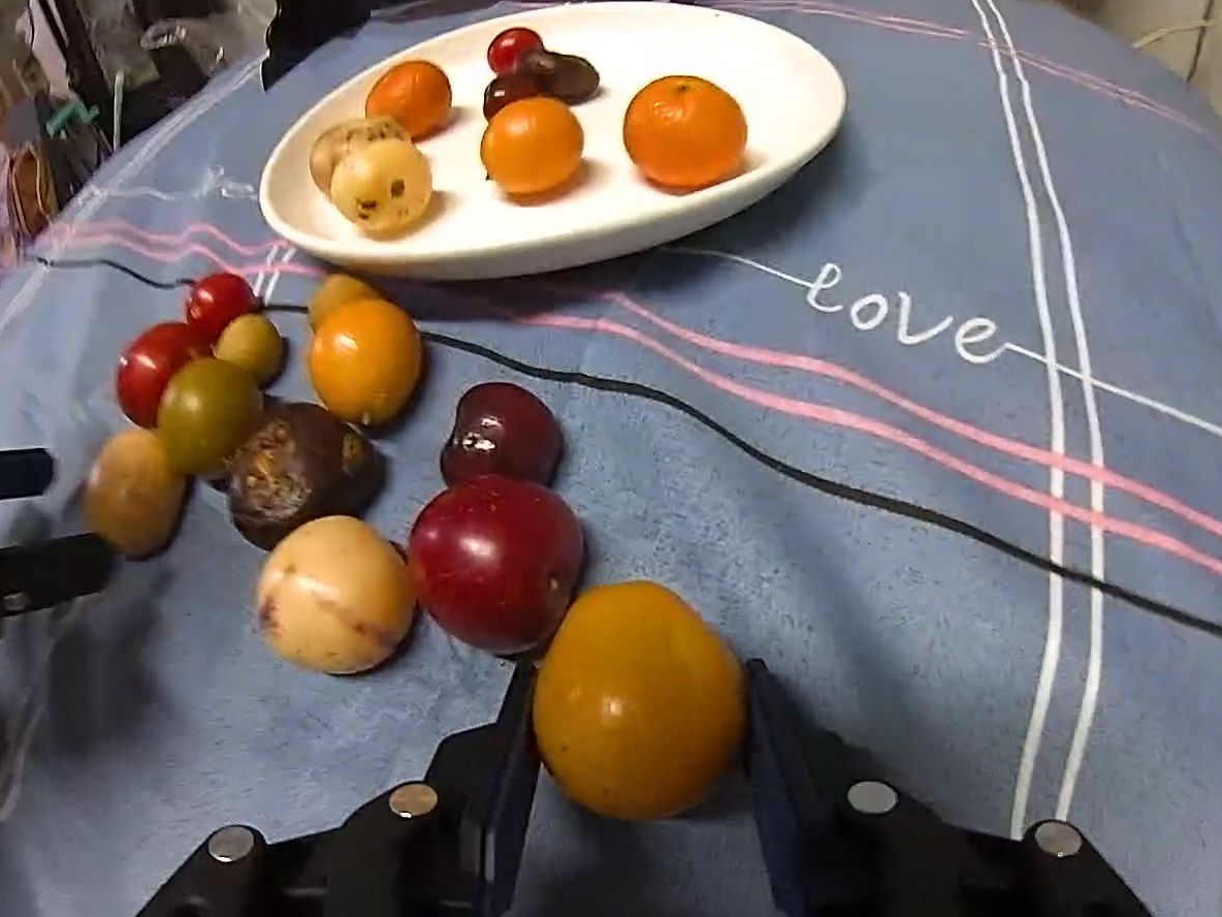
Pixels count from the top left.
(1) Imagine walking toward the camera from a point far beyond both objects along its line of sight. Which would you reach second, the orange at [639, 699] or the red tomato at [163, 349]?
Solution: The orange.
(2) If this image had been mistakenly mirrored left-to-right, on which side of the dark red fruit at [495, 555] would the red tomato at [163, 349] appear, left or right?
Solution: Right.
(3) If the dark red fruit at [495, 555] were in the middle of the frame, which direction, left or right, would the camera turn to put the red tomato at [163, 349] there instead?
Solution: Left.
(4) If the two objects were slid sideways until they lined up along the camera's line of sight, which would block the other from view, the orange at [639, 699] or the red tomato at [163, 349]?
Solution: The orange.
